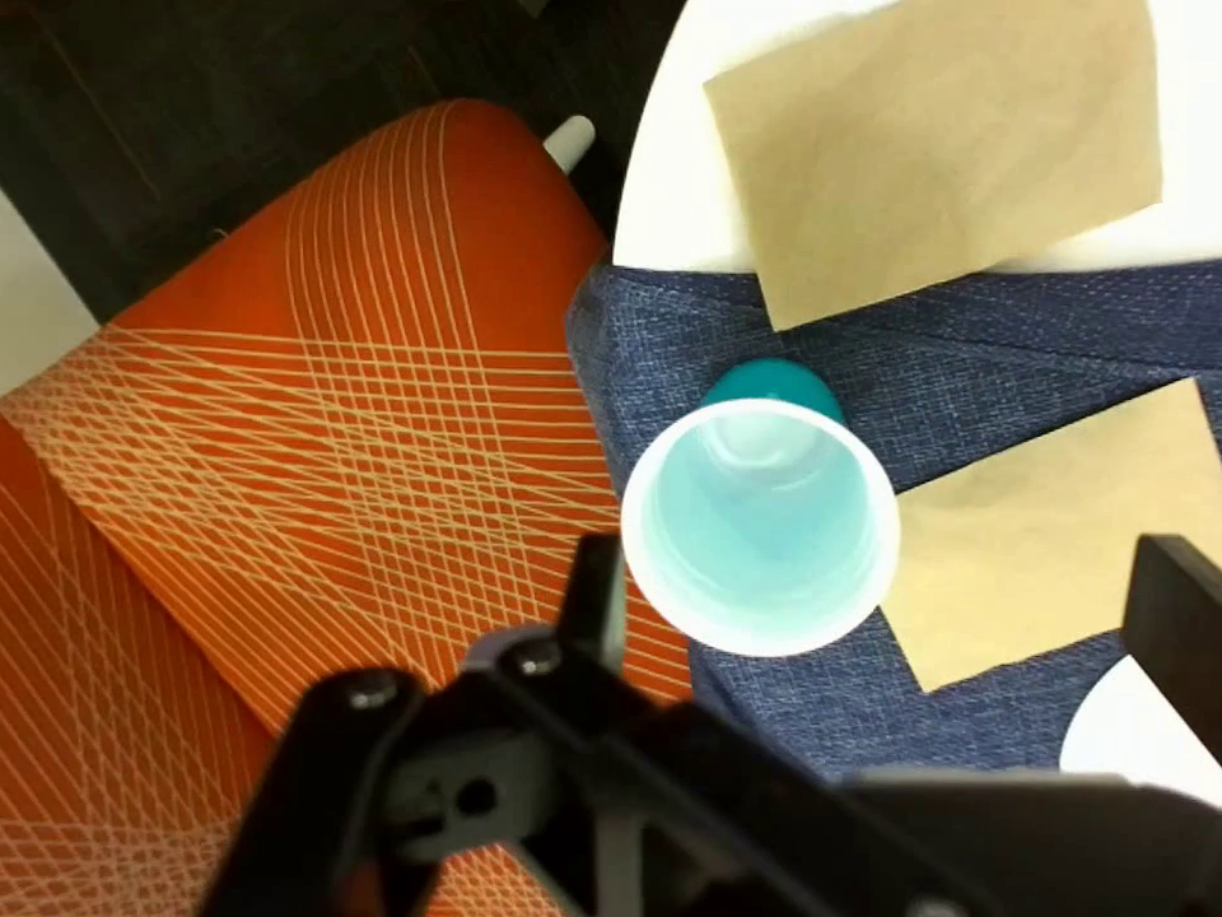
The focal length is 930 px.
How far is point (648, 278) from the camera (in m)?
0.41
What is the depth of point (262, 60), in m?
1.12
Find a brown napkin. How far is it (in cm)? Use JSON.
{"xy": [941, 131], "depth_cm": 37.1}
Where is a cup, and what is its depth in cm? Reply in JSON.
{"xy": [760, 511], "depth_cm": 44.2}
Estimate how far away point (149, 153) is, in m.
1.17
